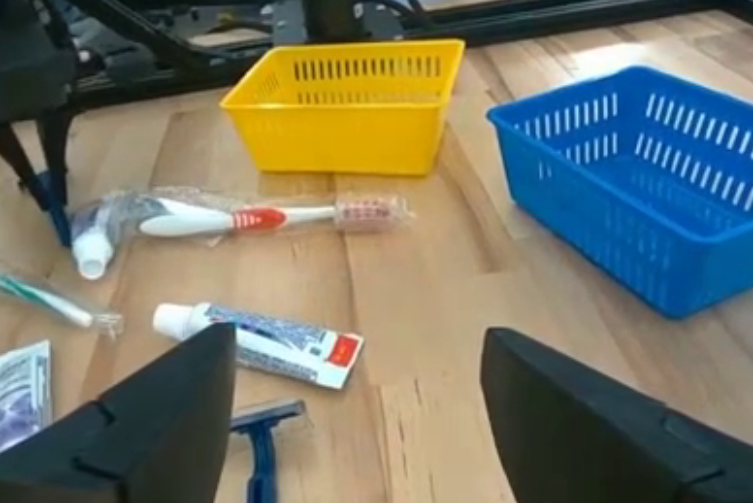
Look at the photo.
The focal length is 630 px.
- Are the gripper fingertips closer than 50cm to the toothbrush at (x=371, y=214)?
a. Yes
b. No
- a
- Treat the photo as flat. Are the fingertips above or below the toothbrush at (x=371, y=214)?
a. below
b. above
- a
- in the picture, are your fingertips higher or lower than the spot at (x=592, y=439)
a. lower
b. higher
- b
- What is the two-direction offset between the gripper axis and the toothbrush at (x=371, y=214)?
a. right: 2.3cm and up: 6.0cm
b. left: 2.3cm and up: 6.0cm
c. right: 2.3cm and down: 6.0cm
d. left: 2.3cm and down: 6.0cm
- c
